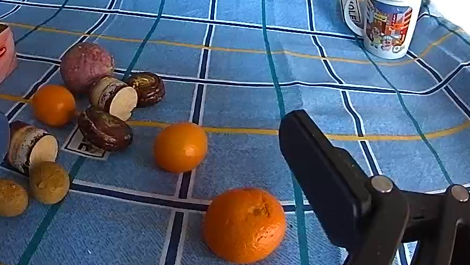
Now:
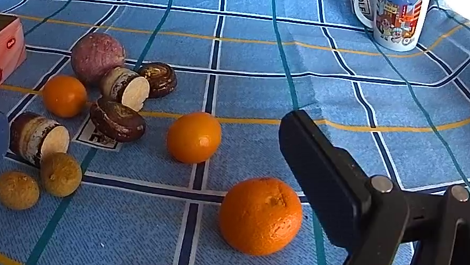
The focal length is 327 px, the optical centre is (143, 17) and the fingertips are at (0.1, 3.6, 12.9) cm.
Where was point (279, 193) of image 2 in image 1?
[262, 203]
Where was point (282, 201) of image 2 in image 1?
[264, 211]
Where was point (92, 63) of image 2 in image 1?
[81, 73]
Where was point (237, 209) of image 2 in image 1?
[220, 218]
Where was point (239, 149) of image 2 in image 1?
[225, 159]
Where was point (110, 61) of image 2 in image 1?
[98, 71]
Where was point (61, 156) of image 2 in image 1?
[49, 165]
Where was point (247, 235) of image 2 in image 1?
[231, 244]
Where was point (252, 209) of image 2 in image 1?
[234, 218]
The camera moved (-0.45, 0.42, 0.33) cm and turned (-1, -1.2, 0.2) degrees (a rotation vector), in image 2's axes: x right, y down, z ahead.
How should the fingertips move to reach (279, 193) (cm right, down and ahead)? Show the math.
In image 1: (262, 203)
Lens distortion: too large to triangulate
Depth by eye ≈ 14.3 cm
Right of the camera ≈ 7.1 cm
Down from the camera ≈ 9.3 cm
From the fingertips = (right, down, depth) − fingertips = (7.1, 9.3, 14.3) − (0.1, 3.6, 12.9) = (7.0, 5.7, 1.4) cm
If I closed now, would that point be between the fingertips? no
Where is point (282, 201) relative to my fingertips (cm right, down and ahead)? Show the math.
In image 1: (264, 211)
Lens distortion: too large to triangulate
Depth by eye ≈ 13.9 cm
Right of the camera ≈ 7.2 cm
Down from the camera ≈ 9.6 cm
From the fingertips = (right, down, depth) − fingertips = (7.2, 9.6, 13.9) − (0.1, 3.6, 12.9) = (7.1, 6.0, 1.0) cm
If I closed now, would that point be between the fingertips? no
